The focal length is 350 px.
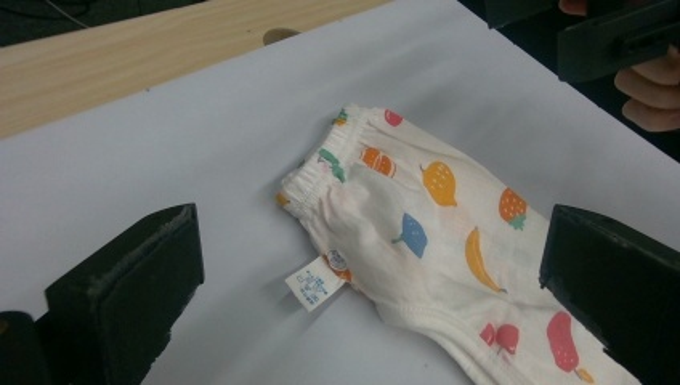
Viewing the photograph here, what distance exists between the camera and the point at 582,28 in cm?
14.2

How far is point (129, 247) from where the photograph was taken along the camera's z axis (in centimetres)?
6.3

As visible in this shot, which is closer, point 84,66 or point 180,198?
point 180,198

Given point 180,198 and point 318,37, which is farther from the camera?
point 318,37

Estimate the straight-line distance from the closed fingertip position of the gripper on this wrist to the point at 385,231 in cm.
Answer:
8.1

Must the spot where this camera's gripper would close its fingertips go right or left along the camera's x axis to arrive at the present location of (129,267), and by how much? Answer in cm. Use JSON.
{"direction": "left", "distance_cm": 4.6}

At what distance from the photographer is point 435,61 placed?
0.352 meters

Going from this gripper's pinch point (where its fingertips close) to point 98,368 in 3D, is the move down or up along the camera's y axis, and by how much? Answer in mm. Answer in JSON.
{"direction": "down", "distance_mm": 20}

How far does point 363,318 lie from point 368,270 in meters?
0.029

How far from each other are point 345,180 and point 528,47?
0.379 metres

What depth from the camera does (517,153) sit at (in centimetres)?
31.1

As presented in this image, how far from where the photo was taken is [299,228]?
21.1 cm

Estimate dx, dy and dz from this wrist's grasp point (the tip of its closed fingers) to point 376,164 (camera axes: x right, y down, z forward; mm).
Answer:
(14, -26, 120)

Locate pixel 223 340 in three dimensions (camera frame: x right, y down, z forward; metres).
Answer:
(-0.056, 0.071, 0.167)

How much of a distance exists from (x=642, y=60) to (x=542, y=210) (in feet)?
0.514

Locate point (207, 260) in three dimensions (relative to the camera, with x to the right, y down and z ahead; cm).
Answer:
(-7.1, 3.6, 18.6)

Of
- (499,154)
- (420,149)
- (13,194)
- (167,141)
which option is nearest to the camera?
(13,194)

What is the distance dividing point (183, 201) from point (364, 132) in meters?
0.122

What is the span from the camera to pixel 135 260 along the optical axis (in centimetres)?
6.1

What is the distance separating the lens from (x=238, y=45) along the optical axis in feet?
1.047

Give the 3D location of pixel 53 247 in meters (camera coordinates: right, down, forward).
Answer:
(-0.139, 0.027, 0.168)

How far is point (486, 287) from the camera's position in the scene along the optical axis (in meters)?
0.222

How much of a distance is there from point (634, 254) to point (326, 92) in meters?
0.246

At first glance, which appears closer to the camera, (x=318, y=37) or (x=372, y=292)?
(x=372, y=292)

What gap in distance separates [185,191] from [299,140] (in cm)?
8.4

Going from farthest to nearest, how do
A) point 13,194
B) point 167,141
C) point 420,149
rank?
1. point 420,149
2. point 167,141
3. point 13,194

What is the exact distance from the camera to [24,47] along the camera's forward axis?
250mm
